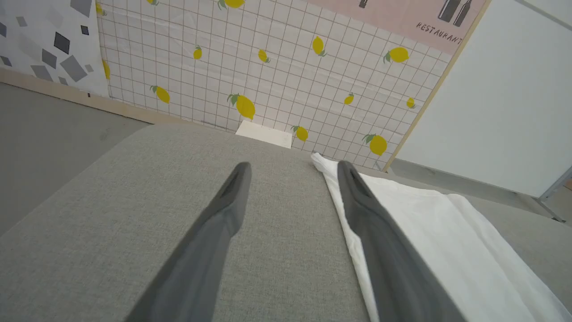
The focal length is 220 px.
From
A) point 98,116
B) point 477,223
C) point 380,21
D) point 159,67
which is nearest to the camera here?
point 477,223

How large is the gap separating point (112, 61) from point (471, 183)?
6.461ft

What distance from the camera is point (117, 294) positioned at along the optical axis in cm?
17.6

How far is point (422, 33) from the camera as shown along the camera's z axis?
29.01 inches

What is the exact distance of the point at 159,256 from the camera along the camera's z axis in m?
0.209

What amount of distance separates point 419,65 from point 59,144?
4.475ft

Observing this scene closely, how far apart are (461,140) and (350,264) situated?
1223 mm

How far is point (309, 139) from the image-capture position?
982 mm

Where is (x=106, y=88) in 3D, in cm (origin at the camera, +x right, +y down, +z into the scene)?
(-76.2, -27.3, 91.6)

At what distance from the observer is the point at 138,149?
0.345m

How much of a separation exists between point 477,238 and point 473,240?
1.3cm

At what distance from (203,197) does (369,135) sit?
82.6 centimetres

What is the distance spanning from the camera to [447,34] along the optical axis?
73.3 centimetres

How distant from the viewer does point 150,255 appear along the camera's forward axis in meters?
0.208

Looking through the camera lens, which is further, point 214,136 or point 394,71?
point 394,71

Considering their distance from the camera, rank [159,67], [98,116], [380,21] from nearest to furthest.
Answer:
[380,21], [159,67], [98,116]

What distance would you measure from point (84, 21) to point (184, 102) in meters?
0.446

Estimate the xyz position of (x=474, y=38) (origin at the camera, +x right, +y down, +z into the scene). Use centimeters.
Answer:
(77.5, -46.7, 86.3)

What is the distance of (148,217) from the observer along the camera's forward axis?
0.242 metres

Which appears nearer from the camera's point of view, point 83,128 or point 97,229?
point 97,229

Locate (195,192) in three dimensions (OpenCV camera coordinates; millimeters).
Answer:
(-117, 53, 289)

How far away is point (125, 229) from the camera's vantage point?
22.4 cm

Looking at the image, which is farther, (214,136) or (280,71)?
(280,71)
